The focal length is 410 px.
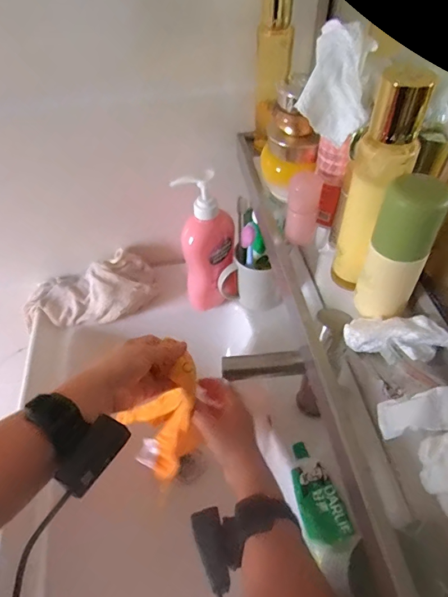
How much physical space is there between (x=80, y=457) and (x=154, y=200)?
0.743 m

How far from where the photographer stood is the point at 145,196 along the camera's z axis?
1.004 metres

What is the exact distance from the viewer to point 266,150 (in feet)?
1.537

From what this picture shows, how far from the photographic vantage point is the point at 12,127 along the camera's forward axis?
0.824m

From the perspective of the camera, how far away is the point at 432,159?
1.187 ft

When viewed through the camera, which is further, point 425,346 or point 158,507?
point 158,507

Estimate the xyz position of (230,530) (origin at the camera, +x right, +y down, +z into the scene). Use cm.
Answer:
(0.6, 23.3, 41.6)

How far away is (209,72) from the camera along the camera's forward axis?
924 mm

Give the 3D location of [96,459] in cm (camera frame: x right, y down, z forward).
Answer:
(-11.8, 14.9, 38.3)

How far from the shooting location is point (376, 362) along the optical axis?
1.115 ft

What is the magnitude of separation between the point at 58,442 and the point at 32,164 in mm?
715

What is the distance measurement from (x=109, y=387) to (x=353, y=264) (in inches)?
10.61

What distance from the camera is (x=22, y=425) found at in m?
0.370

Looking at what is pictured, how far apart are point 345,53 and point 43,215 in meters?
0.835

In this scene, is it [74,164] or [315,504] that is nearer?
[315,504]

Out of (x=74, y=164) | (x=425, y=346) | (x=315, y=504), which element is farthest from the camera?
(x=74, y=164)

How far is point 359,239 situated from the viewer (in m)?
0.342

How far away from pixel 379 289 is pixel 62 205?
844 mm

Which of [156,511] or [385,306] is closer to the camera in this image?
[385,306]

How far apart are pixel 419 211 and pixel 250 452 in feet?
1.051

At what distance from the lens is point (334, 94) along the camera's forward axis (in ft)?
1.090

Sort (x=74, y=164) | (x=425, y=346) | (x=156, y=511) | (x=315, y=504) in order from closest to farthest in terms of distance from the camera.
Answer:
(x=425, y=346)
(x=315, y=504)
(x=156, y=511)
(x=74, y=164)

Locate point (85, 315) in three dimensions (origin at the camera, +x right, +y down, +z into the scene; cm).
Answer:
(-23.2, 2.9, 69.1)
